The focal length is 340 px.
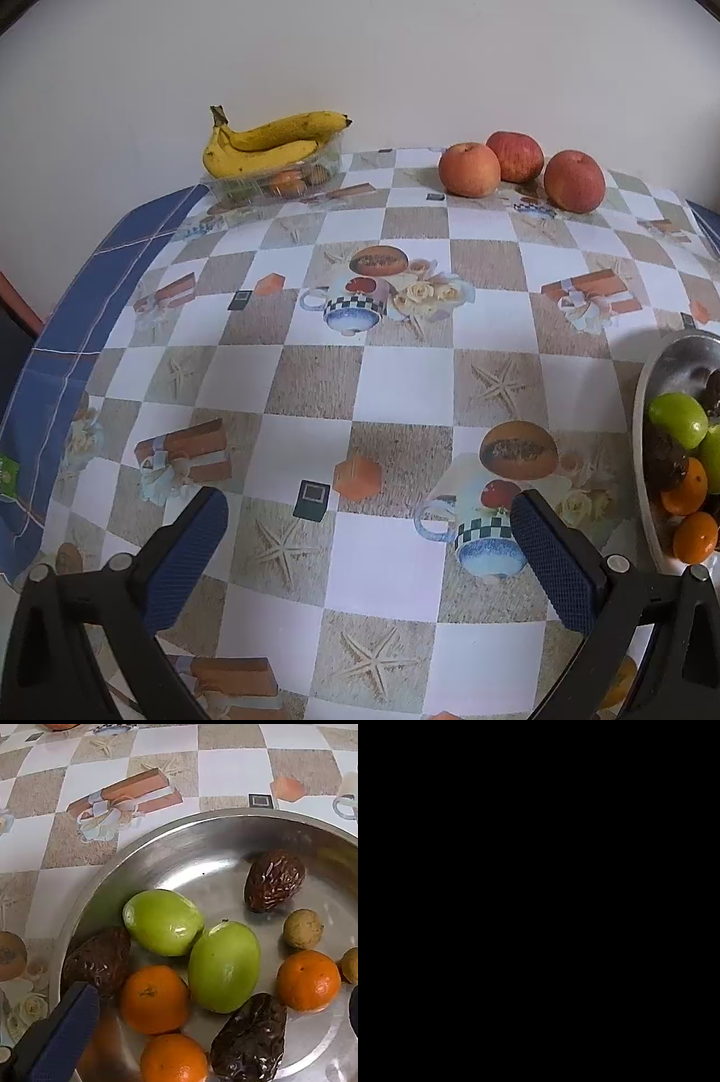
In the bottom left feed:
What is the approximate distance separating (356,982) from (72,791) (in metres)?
0.286

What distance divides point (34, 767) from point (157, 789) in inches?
6.18

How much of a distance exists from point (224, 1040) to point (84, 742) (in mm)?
329

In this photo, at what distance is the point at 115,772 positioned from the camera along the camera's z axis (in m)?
0.298

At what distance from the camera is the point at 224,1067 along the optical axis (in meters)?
0.152

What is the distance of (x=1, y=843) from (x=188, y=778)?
0.608 ft

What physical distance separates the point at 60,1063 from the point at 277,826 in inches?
7.84

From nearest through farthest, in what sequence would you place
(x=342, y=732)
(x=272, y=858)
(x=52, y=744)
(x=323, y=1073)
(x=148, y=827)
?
(x=323, y=1073) → (x=272, y=858) → (x=148, y=827) → (x=342, y=732) → (x=52, y=744)

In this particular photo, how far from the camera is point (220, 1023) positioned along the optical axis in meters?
0.189

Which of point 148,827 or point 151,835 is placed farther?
point 148,827

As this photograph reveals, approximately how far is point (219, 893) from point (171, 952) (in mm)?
62

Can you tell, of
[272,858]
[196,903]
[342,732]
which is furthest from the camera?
[342,732]

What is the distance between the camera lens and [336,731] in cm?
30.5

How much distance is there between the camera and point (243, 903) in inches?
8.86

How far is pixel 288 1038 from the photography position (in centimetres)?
17.9

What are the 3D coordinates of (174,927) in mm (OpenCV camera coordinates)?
(-3, 14, 188)

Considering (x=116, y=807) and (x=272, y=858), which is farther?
(x=116, y=807)

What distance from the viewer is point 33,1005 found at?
206 millimetres

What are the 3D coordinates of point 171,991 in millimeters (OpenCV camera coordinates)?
(-4, 46, 173)

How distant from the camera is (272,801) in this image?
0.265m

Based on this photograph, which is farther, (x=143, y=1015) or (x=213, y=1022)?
(x=213, y=1022)

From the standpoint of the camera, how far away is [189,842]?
0.229m

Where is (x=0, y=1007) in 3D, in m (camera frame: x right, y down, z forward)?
(-0.129, 0.073, 0.206)
